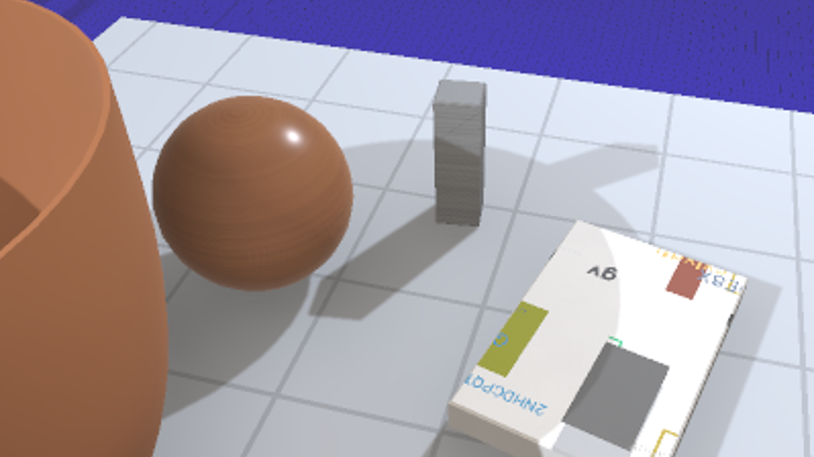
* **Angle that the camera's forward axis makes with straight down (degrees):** 49
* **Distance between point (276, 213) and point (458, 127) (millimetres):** 74
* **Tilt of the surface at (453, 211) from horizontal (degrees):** 90
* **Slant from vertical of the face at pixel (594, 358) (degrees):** 90
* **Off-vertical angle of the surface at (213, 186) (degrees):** 41
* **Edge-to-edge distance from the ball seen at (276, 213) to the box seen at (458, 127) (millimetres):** 32
